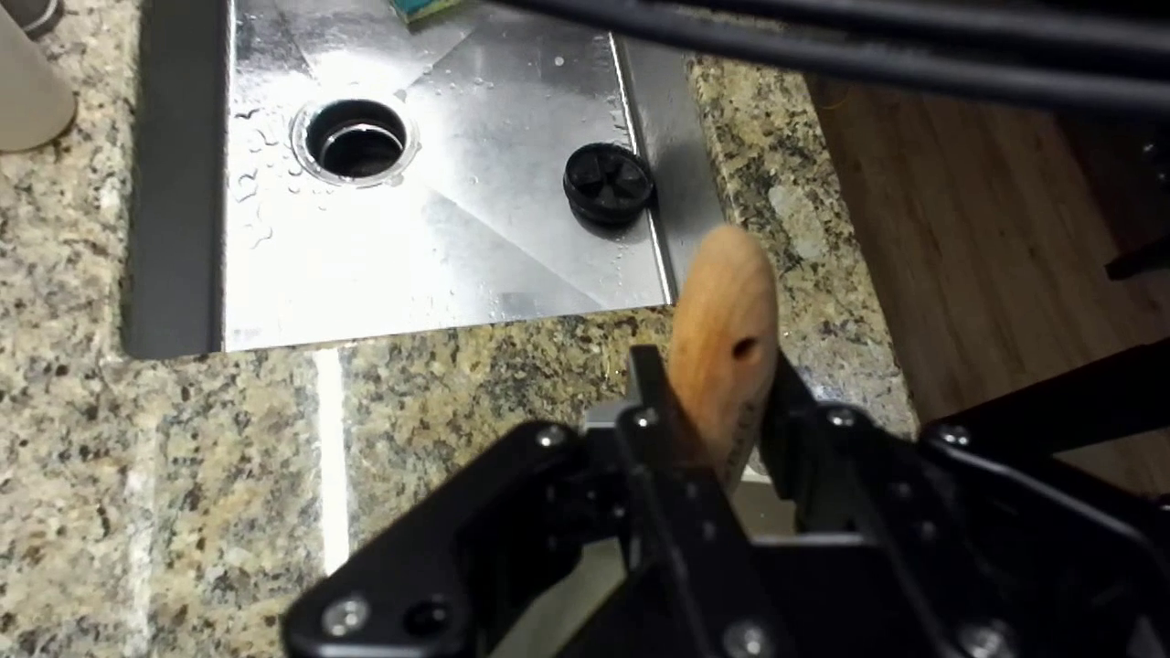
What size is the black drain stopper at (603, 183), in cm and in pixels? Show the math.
Actual size ≈ 8.6 cm
Endpoints: (564, 175), (653, 194)
Apparent size = sqrt((653 - 564)^2 + (194 - 175)^2) = 91 px
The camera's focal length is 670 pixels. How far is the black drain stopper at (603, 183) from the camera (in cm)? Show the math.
Distance = focal length * actual size / apparent size = 670 * 8.6 / 91 = 63.3 cm
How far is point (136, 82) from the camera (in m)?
0.448
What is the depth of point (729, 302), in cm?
13.9
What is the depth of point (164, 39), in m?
0.511
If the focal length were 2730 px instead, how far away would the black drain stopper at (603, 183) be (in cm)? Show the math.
Distance = focal length * actual size / apparent size = 2730 * 8.6 / 91 = 258.0 cm
